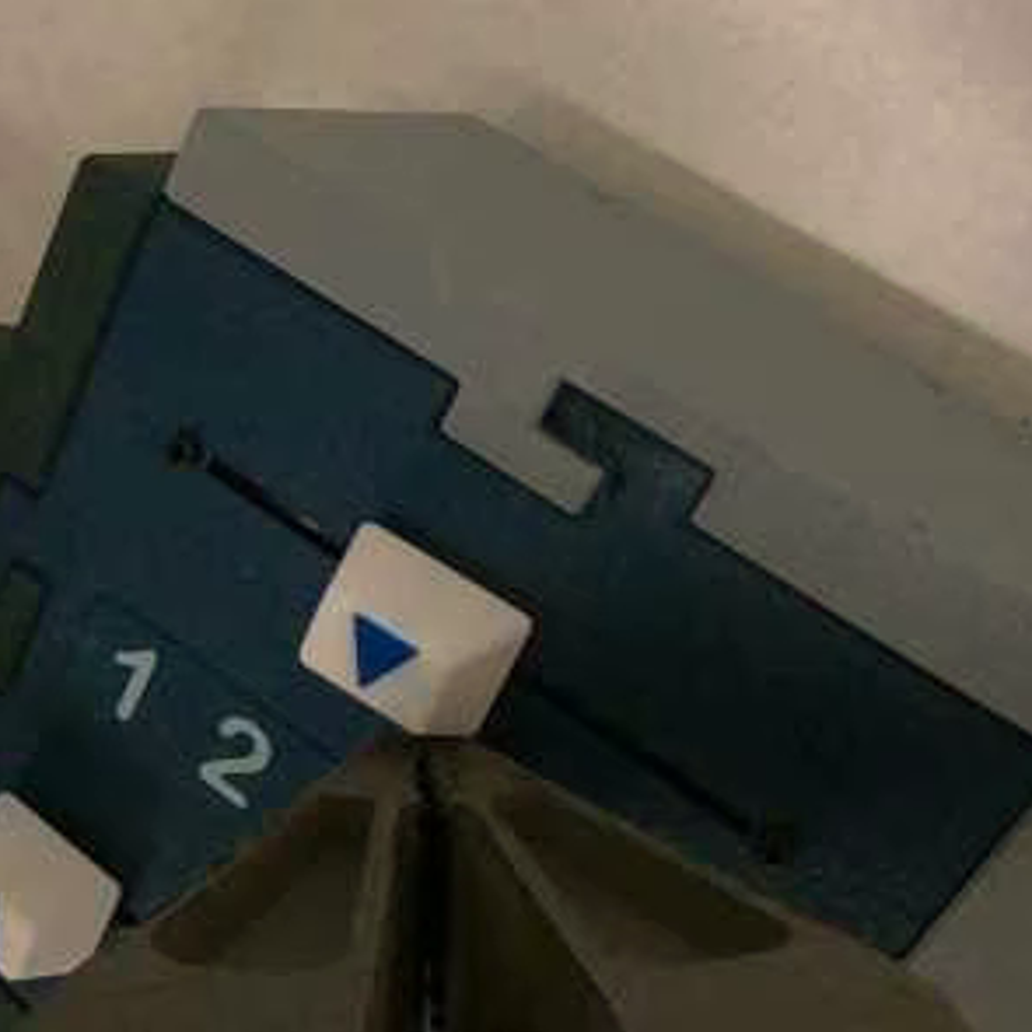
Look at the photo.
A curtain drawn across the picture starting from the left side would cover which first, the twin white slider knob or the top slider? the twin white slider knob
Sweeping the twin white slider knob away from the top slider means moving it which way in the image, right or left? left
